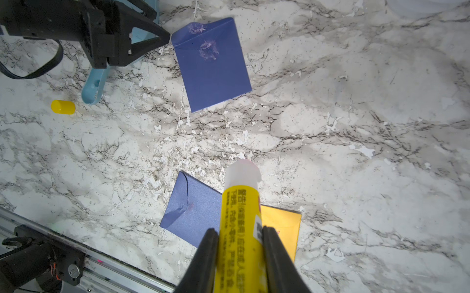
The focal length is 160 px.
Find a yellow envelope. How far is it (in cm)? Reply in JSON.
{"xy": [283, 219], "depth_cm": 26.5}
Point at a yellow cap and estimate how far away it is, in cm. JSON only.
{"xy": [62, 107], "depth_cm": 32.2}
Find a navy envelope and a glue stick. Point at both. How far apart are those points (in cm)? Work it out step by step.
Navy envelope: at (208, 48), depth ≈ 27.4 cm
Glue stick: at (240, 274), depth ≈ 6.2 cm
Gap in the image plane ≈ 20.2 cm
Depth gap = 27.4 − 6.2 = 21.2 cm
Distance = √(gap in the image plane² + depth gap²) = √(20.2² + 21.2²) = 29.3 cm
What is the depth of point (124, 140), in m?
0.321
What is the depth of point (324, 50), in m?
0.238
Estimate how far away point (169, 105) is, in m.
0.296
